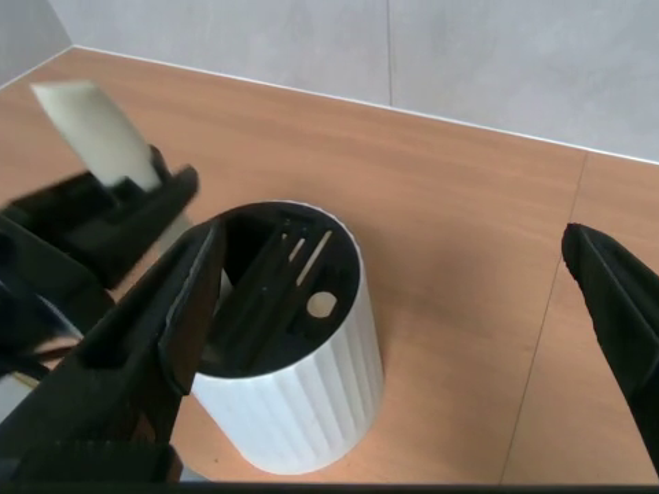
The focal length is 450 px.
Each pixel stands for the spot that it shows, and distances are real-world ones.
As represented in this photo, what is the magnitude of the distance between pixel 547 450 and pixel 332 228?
0.28m

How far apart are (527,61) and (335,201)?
31.6cm

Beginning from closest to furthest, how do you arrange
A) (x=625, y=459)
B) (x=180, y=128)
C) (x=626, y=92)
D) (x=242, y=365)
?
(x=242, y=365) → (x=625, y=459) → (x=626, y=92) → (x=180, y=128)

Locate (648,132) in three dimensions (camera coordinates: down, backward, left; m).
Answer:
(-0.146, -0.534, -0.407)

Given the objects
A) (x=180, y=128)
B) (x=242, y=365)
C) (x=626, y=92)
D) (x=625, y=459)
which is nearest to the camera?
(x=242, y=365)

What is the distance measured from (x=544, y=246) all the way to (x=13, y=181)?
0.84 metres

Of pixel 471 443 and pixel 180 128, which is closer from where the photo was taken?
pixel 471 443

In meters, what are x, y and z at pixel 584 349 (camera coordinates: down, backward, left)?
(0.108, -0.447, -0.267)

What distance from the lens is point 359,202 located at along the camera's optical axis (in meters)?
0.64

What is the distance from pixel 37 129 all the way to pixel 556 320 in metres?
0.94

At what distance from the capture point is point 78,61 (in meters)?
1.01

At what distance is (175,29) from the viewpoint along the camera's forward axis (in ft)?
2.79

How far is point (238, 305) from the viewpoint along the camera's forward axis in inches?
12.01

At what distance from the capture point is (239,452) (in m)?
0.41

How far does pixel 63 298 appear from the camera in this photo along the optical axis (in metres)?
0.21

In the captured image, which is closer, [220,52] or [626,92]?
[626,92]

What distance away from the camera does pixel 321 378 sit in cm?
30.3

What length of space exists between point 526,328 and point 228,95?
0.66 meters

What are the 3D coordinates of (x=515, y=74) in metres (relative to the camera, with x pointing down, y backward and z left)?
(-0.229, -0.572, -0.247)

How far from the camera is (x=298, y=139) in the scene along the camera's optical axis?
2.430 feet

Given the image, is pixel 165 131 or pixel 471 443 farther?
pixel 165 131

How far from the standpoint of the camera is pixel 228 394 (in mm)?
292

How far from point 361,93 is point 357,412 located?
526 mm
